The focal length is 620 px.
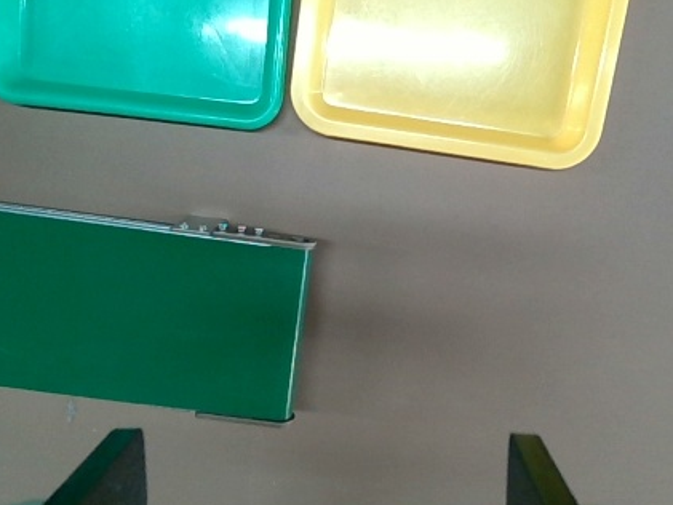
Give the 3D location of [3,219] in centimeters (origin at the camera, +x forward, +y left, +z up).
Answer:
(50.1, 26.2, 2.6)

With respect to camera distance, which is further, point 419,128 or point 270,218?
point 270,218

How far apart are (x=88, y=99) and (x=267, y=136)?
0.499 feet

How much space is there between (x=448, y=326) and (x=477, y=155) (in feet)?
0.534

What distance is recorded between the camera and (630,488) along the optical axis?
1.988 feet

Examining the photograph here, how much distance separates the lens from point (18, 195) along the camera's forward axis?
56.9 cm

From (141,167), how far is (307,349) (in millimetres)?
224

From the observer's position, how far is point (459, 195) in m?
0.551

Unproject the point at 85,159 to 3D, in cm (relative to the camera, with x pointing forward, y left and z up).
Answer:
(55.9, 22.2, 8.4)

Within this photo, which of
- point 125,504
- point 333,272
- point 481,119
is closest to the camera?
point 125,504

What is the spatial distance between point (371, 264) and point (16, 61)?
1.167 feet

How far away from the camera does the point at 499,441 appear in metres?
0.601

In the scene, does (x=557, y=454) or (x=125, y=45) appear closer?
(x=125, y=45)

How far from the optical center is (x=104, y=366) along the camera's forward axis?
52.4 cm

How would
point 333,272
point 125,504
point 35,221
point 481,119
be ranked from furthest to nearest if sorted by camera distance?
1. point 333,272
2. point 481,119
3. point 35,221
4. point 125,504

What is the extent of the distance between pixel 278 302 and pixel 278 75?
190mm

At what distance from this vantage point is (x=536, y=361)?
1.908 ft

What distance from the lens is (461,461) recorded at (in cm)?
60.7

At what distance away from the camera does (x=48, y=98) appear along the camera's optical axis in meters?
0.529

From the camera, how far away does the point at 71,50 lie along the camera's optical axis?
539mm

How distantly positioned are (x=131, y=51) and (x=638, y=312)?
0.516 metres

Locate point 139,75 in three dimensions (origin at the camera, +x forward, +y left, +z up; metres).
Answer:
(0.541, 0.170, 0.154)

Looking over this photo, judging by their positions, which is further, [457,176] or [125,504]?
[457,176]
